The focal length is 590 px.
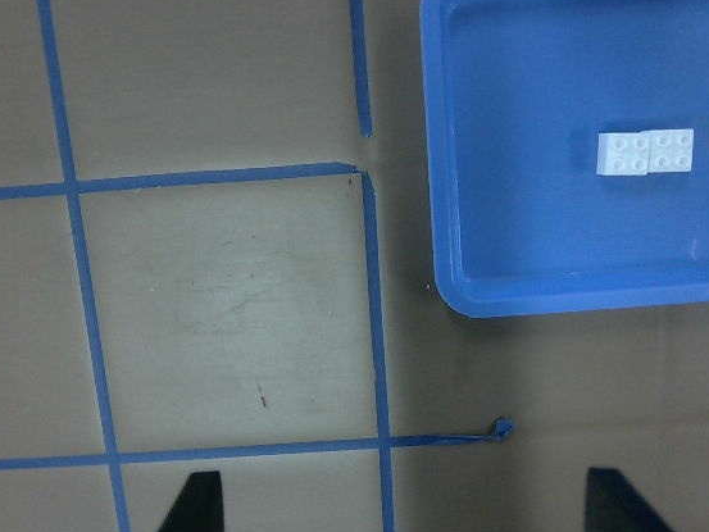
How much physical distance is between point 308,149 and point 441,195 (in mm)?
114

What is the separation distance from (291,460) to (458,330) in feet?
0.61

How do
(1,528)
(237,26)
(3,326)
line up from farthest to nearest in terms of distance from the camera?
(1,528) → (3,326) → (237,26)

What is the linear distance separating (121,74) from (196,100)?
62 millimetres

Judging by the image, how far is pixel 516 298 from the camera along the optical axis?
46.6 centimetres

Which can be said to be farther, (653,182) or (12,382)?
(12,382)

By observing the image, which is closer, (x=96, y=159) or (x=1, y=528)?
(x=96, y=159)

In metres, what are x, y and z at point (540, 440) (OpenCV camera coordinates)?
(0.162, 0.152, 0.518)

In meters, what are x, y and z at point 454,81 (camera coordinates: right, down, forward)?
(0.078, -0.144, 0.463)

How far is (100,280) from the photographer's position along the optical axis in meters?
0.50

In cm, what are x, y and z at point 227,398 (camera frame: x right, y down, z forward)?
(-11.0, 11.4, 51.7)

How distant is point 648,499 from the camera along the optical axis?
1.727 feet

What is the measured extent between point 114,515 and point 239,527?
113mm

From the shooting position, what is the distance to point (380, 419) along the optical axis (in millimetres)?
518

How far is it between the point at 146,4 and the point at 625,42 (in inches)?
14.59

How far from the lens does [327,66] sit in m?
0.47

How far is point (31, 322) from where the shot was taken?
50.9cm

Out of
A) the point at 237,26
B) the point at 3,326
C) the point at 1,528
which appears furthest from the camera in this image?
the point at 1,528

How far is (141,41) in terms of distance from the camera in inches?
18.31

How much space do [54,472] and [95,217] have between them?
0.23m

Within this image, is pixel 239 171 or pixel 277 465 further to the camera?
pixel 277 465

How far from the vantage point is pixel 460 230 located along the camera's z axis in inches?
19.04

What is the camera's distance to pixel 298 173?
48.1cm
